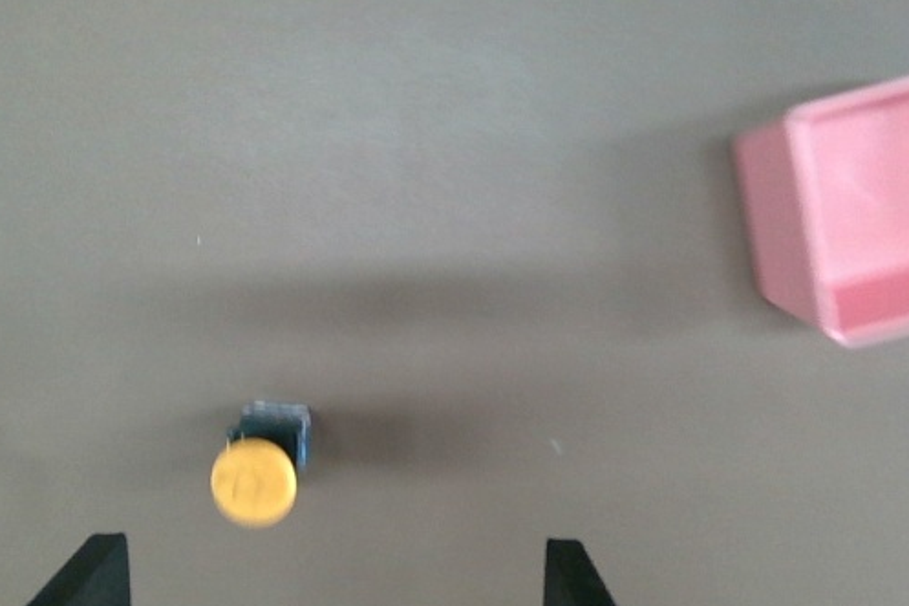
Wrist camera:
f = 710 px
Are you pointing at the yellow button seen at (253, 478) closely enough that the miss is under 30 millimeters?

no

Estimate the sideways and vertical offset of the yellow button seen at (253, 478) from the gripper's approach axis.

left by 49 millimeters, then down by 38 millimeters

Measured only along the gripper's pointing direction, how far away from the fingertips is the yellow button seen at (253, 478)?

151 millimeters

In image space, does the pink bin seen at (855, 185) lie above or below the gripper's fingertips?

above

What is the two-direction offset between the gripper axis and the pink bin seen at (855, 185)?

right by 263 millimeters, then up by 95 millimeters

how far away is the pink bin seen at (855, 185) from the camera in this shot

378 millimeters

